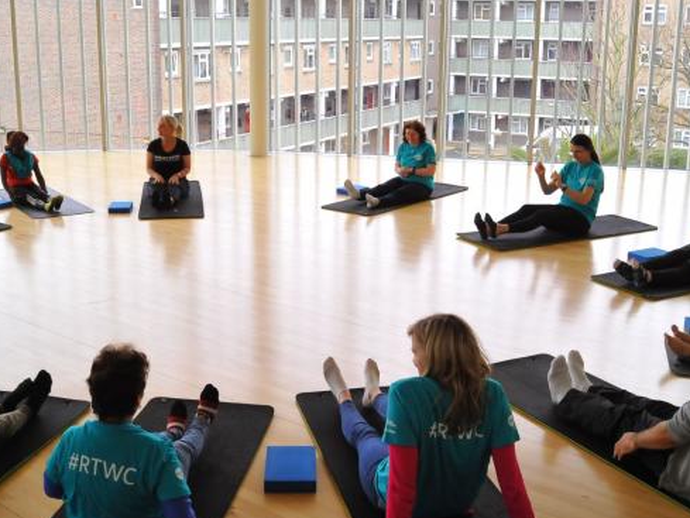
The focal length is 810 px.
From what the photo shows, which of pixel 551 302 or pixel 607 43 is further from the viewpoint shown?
pixel 607 43

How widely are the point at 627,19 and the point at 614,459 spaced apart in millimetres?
8083

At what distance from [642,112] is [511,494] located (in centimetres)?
826

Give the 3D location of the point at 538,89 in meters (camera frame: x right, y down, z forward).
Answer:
(2.22, -1.94, 9.41)

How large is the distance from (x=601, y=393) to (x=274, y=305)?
2036 millimetres

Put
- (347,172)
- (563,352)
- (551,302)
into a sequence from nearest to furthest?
(563,352) < (551,302) < (347,172)

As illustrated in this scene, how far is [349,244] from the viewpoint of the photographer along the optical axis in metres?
6.06

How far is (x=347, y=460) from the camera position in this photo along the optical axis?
3.03 meters

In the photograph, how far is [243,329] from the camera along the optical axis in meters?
4.37

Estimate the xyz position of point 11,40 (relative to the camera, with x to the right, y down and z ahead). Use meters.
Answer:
(-4.00, -2.62, 9.65)

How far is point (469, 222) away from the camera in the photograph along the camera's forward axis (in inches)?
267

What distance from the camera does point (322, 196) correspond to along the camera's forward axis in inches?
303

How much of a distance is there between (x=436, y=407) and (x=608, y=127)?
8.97 meters

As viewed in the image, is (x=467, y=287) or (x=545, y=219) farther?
(x=545, y=219)

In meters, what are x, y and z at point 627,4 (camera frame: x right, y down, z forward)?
(3.42, -3.08, 9.97)

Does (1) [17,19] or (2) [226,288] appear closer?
(2) [226,288]

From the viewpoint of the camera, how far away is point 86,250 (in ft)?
19.2

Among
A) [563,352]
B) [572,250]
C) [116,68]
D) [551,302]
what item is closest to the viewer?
[563,352]

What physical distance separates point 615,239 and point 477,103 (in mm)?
4611

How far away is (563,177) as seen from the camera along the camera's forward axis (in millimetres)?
6349

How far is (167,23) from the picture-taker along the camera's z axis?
35.0 ft

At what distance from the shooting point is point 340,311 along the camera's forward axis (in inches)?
183

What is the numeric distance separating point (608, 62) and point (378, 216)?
16.2ft
